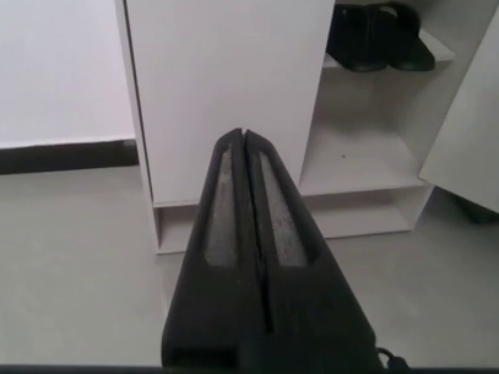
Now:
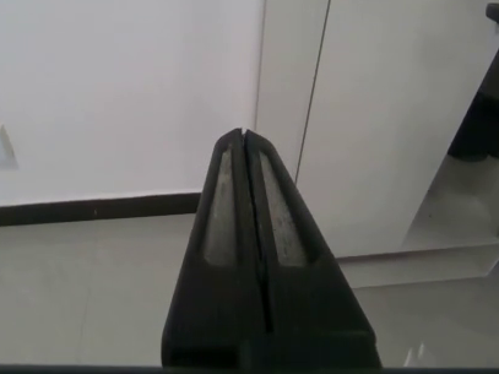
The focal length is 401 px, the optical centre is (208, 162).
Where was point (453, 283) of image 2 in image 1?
[376, 241]
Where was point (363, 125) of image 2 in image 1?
[194, 3]
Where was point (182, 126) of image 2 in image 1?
[50, 58]
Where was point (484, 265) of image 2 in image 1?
[412, 218]
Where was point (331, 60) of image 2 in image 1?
out of view
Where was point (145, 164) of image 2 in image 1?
[17, 107]
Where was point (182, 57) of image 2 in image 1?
out of view
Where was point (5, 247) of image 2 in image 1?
out of view
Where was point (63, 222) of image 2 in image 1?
out of view
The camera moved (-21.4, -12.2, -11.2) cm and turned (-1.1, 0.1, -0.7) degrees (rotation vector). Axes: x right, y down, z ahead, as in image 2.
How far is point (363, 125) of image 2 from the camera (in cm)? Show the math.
Match in image 1: (194, 3)
Lens distortion: small
Without the rotation = (194, 3) rotated by (1.1, -0.1, 0.7) degrees = (195, -6)
Shift in x = 195 − 363 = -168 px
Pixels from centre = 195 − 208 = -13 px
Depth = (focal length × move right − pixels from centre × move ahead) / shift = (401 × (-21.4) − (-13) × (-11.2)) / (-168) = (-8581.4 − 145.6) / (-168) = -8727 / (-168) = 51.9 cm
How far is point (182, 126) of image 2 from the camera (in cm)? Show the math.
Match in image 1: (50, 58)
Lens distortion: small
Without the rotation = (50, 58) rotated by (1.1, -0.1, 0.7) degrees = (50, 48)
Shift in x = 50 − 182 = -132 px
Pixels from centre = 50 − 208 = -158 px
Depth = (focal length × move right − pixels from centre × move ahead) / shift = (401 × (-21.4) − (-158) × (-11.2)) / (-132) = (-8581.4 − 1769.6) / (-132) = -10351 / (-132) = 78.4 cm
